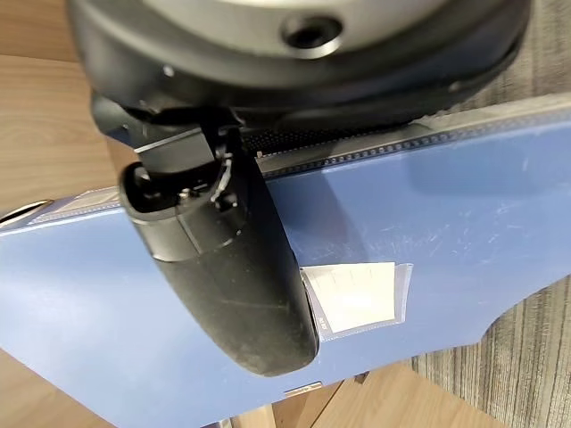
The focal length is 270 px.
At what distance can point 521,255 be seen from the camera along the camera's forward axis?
0.129 metres

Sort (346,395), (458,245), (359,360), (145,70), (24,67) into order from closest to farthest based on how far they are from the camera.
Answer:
(145,70) → (458,245) → (359,360) → (24,67) → (346,395)

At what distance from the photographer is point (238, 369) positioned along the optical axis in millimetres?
179

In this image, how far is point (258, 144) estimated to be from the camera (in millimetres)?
86

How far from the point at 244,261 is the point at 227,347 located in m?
0.035

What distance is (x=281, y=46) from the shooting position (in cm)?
4.4

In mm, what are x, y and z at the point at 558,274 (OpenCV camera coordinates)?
(141, 27, 138)

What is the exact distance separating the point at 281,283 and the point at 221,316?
0.72 inches

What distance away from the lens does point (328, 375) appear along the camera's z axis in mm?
209

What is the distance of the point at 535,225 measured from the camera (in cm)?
11.8

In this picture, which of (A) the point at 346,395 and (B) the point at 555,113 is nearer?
(B) the point at 555,113

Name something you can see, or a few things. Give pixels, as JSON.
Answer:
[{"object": "white label", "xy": [352, 293]}]

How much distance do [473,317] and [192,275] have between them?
19.2 centimetres

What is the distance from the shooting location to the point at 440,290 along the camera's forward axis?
153mm

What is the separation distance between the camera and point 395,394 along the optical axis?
0.665 m

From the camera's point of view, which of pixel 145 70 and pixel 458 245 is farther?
pixel 458 245

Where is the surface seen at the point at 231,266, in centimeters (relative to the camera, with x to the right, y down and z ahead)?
(-1.3, 1.0, 6.3)

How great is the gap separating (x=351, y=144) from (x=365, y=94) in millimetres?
41
